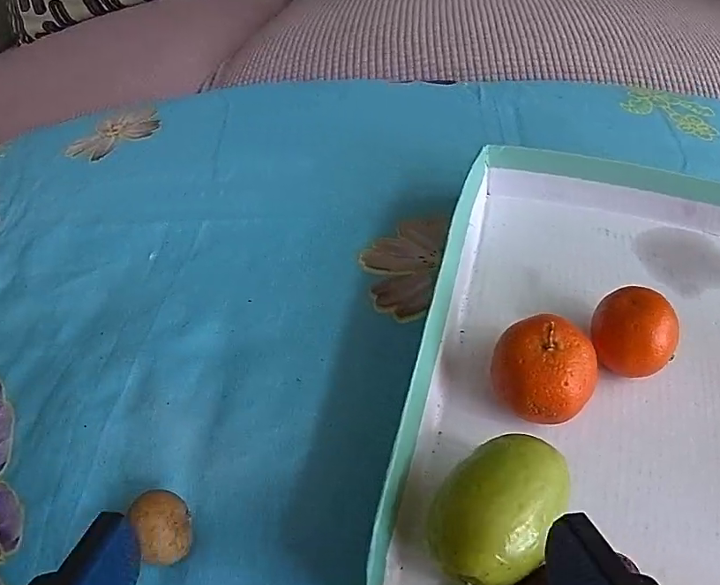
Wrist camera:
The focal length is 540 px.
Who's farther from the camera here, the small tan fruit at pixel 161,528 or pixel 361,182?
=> pixel 361,182
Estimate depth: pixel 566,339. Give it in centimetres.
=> 17.6
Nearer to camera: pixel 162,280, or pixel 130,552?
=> pixel 130,552
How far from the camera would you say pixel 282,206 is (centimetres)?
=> 30.3
